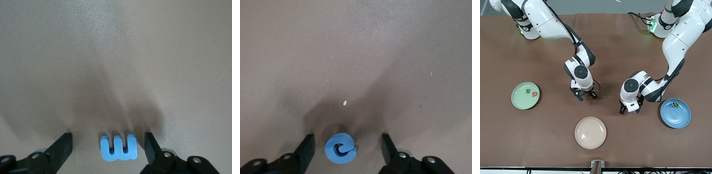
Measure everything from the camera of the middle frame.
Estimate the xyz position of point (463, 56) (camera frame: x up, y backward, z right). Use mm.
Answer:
(29, -131, 101)

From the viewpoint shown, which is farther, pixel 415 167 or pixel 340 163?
pixel 340 163

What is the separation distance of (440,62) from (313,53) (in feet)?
0.406

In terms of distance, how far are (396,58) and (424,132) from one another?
83 millimetres

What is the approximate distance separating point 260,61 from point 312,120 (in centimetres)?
8.1

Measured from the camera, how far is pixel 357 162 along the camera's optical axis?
6.14 inches

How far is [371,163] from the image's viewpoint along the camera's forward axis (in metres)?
0.156

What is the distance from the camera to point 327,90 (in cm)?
14.3

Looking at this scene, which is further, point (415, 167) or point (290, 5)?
point (290, 5)

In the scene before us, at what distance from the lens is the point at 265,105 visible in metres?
0.149

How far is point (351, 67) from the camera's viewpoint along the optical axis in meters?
0.138

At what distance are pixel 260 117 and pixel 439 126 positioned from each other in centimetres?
19.1

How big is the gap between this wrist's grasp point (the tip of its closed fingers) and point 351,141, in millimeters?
19

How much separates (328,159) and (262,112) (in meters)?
0.089

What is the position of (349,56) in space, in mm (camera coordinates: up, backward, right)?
(30, -136, -7)

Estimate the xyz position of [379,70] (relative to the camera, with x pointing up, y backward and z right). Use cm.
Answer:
(1.7, -13.7, 2.2)

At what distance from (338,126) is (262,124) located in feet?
0.280

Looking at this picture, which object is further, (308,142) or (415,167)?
(308,142)

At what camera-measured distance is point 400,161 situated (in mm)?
101

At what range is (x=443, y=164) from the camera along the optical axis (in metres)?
0.095

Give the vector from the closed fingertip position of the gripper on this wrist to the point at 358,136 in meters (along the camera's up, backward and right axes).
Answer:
(0.007, 0.014, 0.012)

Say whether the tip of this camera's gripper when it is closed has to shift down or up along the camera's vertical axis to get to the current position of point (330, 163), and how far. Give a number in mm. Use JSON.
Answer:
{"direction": "down", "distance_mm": 26}

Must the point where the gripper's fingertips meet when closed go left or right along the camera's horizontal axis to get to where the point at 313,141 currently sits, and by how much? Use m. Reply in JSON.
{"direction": "left", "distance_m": 0.036}

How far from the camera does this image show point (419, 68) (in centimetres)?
13.5

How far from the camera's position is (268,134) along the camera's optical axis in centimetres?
15.5
